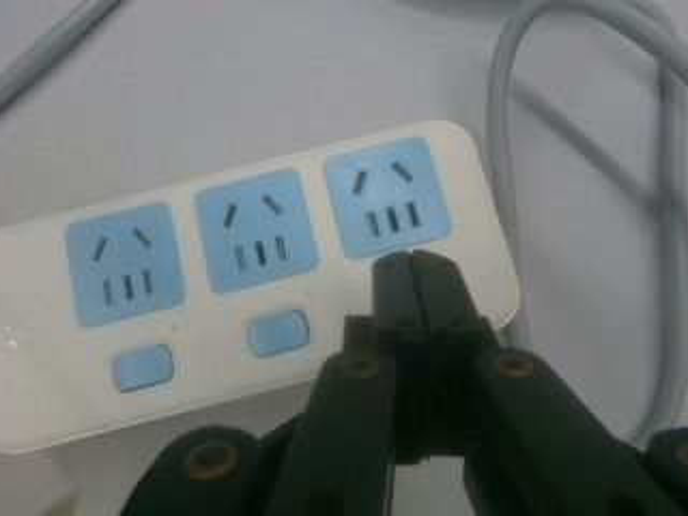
[INFO] est. distance pixel [499, 72] to the power strip near [237, 280] (metres): 0.124
[INFO] estimated depth of the power strip near [237, 280] (metres): 0.145
[INFO] closer one (pixel [237, 471], pixel [603, 194]): pixel [237, 471]
[INFO] pixel [603, 194]–pixel [463, 46] distance (metres): 0.081
